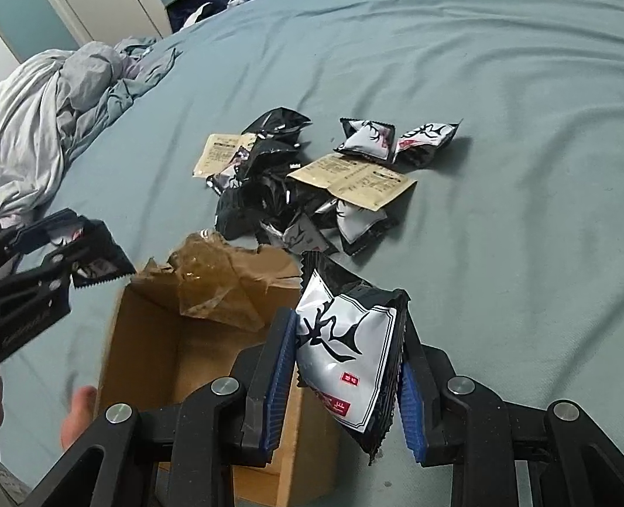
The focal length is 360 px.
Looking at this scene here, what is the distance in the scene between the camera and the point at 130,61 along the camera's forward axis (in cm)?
84.2

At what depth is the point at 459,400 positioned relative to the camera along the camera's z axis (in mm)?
72

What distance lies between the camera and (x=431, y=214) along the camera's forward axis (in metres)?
0.283

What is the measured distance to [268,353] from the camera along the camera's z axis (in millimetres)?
97

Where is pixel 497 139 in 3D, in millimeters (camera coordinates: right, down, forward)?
(171, -104, 292)

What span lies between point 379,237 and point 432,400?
0.222 m

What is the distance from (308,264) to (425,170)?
21.7 centimetres

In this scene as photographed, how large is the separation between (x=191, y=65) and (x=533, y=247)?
0.738 metres

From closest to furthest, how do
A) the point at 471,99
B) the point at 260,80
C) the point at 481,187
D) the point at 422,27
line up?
the point at 481,187 → the point at 471,99 → the point at 422,27 → the point at 260,80

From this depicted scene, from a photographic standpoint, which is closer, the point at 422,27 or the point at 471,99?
the point at 471,99

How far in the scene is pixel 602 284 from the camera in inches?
7.73

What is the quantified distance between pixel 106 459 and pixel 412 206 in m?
0.280

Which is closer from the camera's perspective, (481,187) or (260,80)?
(481,187)

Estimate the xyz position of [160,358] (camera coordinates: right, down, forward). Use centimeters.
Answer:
(-13.4, 9.3, 29.1)

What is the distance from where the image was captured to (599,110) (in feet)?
0.848

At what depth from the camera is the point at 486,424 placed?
6.3 centimetres

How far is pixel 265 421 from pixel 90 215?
56.1 cm

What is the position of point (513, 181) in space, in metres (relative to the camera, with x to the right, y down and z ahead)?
(0.168, -0.058, 0.266)

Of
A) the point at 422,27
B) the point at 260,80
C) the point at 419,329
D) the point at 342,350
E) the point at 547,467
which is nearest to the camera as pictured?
the point at 547,467

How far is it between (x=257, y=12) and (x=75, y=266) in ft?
2.659

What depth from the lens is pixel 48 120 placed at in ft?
2.093

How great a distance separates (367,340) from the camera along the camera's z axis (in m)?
0.102

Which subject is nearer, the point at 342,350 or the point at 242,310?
the point at 342,350
